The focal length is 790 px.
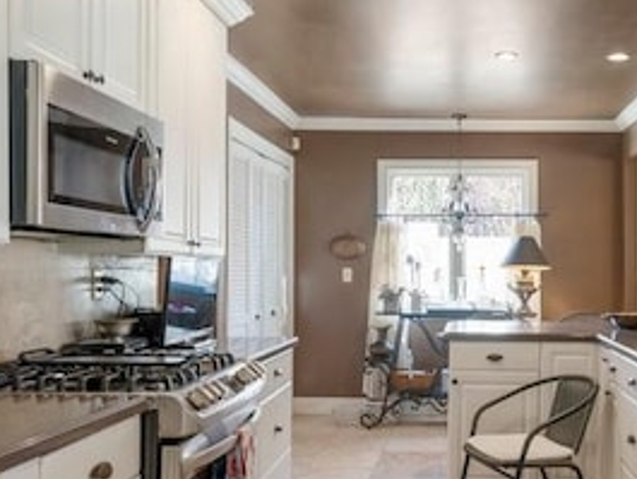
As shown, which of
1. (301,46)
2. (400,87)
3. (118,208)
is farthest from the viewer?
(400,87)

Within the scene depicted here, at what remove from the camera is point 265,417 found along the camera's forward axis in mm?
3130

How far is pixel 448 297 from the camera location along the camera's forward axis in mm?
6838

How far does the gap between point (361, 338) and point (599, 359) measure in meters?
3.31

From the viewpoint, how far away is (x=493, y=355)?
3.76m

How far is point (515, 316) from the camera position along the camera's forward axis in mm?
5993

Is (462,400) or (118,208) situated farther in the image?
(462,400)

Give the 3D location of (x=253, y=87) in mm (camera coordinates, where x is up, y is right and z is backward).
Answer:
(1012, -401, -5528)

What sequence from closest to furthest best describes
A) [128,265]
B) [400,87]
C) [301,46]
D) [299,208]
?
[128,265]
[301,46]
[400,87]
[299,208]

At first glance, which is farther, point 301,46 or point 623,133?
point 623,133

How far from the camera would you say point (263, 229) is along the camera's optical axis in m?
6.03

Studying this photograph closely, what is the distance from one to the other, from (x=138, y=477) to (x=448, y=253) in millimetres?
5092

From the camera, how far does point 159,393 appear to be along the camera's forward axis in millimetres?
2033

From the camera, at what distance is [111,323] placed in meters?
3.18

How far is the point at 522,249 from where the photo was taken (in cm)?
529

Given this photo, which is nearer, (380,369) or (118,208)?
(118,208)

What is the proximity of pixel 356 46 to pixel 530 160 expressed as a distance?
2601 millimetres

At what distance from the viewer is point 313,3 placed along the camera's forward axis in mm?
3839

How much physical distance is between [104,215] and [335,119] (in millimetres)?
4458

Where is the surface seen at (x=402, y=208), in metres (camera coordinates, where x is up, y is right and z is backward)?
(0.27, 0.75, -6.85)

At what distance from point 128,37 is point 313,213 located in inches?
163

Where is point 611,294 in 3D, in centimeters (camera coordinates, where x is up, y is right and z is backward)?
(-47, 252, -644)

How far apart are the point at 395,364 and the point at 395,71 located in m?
2.45
